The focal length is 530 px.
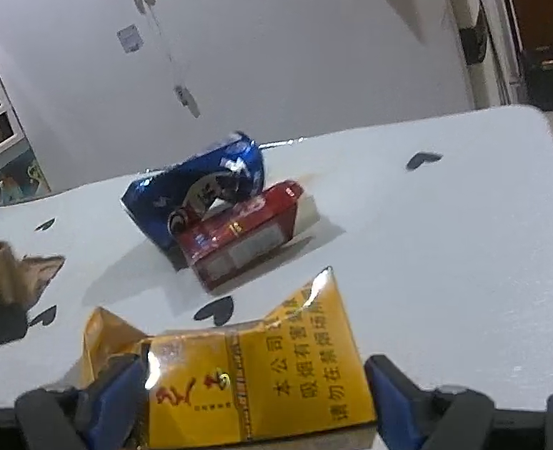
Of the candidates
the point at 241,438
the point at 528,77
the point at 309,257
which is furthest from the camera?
the point at 528,77

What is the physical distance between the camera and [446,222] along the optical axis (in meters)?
0.309

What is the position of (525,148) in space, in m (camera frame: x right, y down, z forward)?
(0.178, -0.055, 0.348)

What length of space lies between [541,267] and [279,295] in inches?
5.76

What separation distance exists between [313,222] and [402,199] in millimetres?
62

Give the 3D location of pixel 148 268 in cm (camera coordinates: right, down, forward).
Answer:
(-9.5, 3.2, 38.9)

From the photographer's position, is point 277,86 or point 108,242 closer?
point 108,242

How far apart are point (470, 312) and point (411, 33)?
0.786 metres

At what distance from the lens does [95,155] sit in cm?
131.8

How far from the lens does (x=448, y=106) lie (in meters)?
0.954

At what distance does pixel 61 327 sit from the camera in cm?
35.7

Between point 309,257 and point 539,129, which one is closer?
point 309,257

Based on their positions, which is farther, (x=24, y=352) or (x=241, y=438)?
(x=24, y=352)

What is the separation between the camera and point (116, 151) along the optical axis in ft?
4.229

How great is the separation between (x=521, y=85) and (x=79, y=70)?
1.996 m

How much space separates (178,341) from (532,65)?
93.73 inches

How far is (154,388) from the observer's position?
5.07 inches

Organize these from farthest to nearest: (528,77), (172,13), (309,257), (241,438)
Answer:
(528,77), (172,13), (309,257), (241,438)

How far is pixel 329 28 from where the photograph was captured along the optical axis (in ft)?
3.118

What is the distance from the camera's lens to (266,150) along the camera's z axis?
1.717 feet

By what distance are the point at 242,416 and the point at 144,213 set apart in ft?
0.863

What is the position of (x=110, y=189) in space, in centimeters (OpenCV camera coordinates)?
(-19.3, -4.1, 59.8)

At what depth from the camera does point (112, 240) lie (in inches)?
18.25
